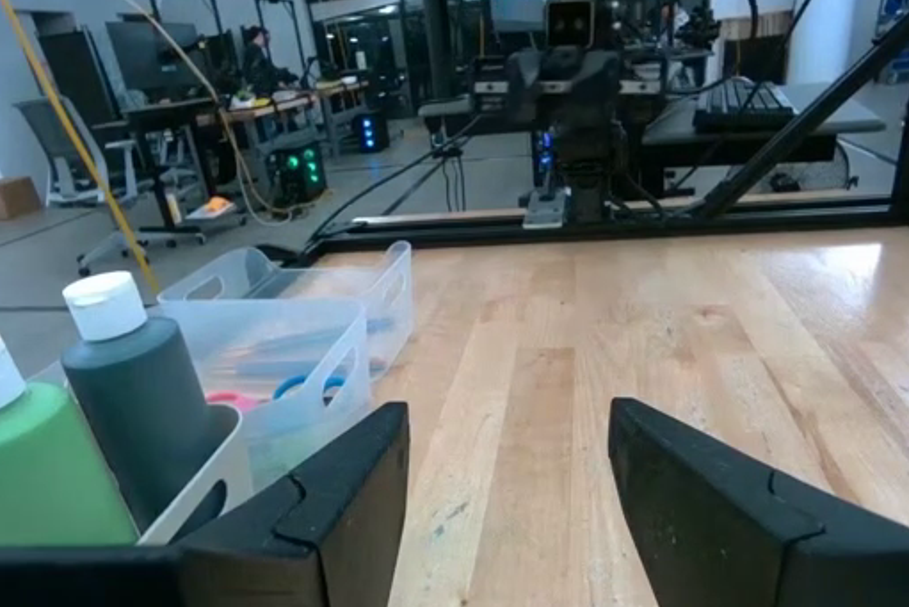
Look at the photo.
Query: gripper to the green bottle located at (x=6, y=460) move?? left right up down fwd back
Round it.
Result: 6in to the left, then 2in down, then 3in forward
